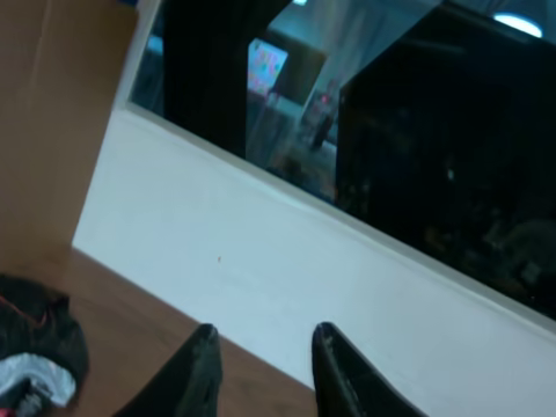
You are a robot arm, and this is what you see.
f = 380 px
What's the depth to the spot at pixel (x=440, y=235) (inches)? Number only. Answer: 30.2
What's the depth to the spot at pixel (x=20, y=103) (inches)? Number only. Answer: 23.1
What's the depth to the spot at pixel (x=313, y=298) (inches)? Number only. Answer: 31.1
